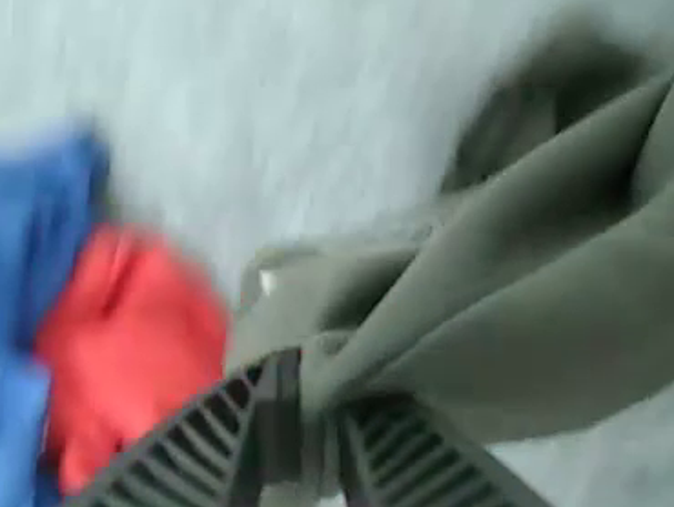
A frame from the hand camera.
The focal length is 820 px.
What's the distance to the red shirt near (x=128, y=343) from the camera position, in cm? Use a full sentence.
The red shirt near (x=128, y=343) is at a depth of 27.9 cm.
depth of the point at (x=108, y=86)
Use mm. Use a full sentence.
In this image, the depth of the point at (x=108, y=86) is roughly 351 mm.
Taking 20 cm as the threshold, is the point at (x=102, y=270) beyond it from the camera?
Yes
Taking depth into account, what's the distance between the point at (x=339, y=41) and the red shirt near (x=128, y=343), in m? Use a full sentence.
A straight line from the point at (x=339, y=41) to the red shirt near (x=128, y=343) would be 0.146 m long.
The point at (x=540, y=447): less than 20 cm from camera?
No
